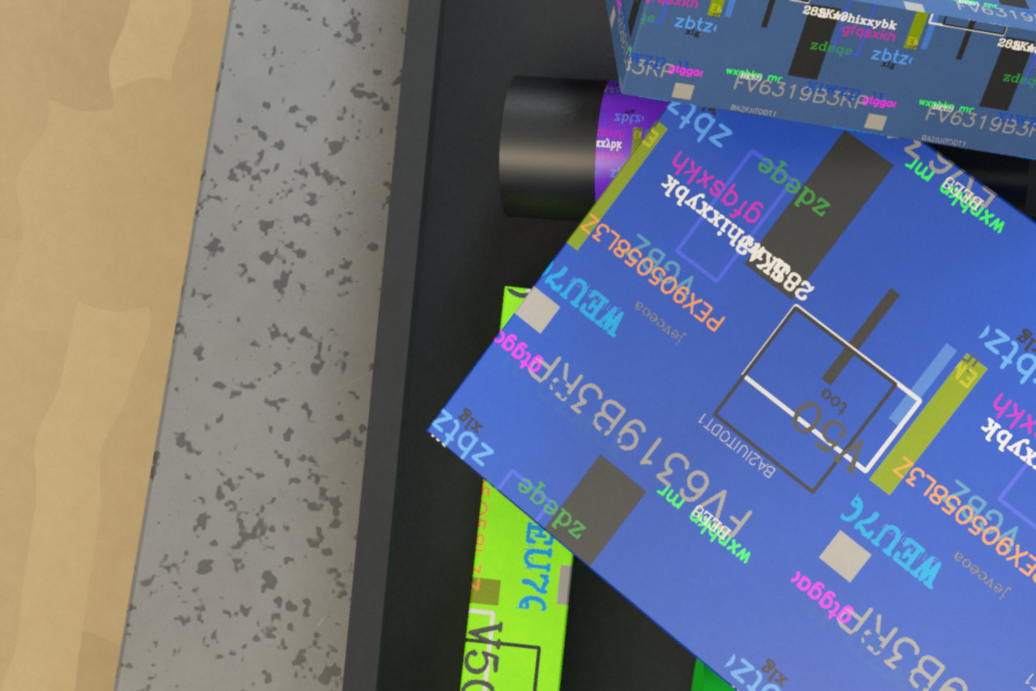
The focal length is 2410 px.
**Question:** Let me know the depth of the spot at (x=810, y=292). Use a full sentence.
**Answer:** Relative to the camera, the spot at (x=810, y=292) sits at a depth of 90.7 cm.

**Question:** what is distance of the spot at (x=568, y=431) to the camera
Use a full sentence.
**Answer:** Measured from the camera, the spot at (x=568, y=431) is 93.2 cm away.

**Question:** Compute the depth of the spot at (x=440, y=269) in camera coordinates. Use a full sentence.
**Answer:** The spot at (x=440, y=269) is at a depth of 105.2 cm.

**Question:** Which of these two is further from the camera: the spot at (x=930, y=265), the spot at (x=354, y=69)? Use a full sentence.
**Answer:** For the spot at (x=930, y=265) versus the spot at (x=354, y=69), the deeper object is the spot at (x=354, y=69).

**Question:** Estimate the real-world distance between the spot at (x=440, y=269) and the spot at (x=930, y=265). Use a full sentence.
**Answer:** The spot at (x=930, y=265) lies at a distance from the spot at (x=440, y=269) of about 24.6 cm.

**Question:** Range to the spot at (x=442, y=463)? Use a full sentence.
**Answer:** The estimated depth of the spot at (x=442, y=463) from the camera is 103.8 cm.

